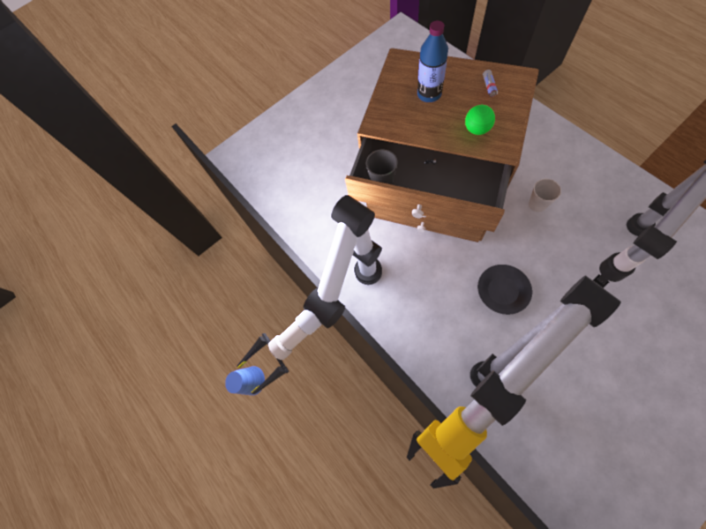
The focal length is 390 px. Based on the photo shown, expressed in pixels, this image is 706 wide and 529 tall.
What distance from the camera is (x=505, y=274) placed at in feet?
4.03

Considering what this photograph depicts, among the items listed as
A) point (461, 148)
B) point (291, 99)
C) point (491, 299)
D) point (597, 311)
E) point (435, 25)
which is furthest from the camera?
point (291, 99)

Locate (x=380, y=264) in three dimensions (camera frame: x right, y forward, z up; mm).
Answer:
(90, 1256, 1)

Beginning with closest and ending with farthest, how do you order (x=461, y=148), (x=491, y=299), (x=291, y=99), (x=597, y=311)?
1. (x=597, y=311)
2. (x=461, y=148)
3. (x=491, y=299)
4. (x=291, y=99)

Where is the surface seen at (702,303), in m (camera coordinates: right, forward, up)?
(1.031, 1.144, -0.116)

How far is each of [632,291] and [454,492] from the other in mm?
1257

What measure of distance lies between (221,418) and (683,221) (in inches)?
82.35

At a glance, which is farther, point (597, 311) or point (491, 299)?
point (491, 299)

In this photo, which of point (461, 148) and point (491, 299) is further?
point (491, 299)

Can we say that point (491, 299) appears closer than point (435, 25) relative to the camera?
No

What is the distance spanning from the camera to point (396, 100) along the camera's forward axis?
3.281 ft

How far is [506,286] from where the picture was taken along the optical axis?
121.6cm

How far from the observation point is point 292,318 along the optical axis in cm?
223.2

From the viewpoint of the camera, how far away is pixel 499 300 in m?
1.20

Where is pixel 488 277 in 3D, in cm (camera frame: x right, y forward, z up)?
(42.9, 122.6, -4.1)

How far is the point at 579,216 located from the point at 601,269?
30.4 centimetres

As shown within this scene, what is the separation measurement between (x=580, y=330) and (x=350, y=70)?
1393 mm

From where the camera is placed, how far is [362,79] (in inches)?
62.80

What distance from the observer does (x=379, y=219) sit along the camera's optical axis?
134.0 centimetres

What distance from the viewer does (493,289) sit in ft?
3.99

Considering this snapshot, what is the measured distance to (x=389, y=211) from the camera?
1.27 m

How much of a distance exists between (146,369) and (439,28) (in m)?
2.23

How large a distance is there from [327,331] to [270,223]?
96.5cm
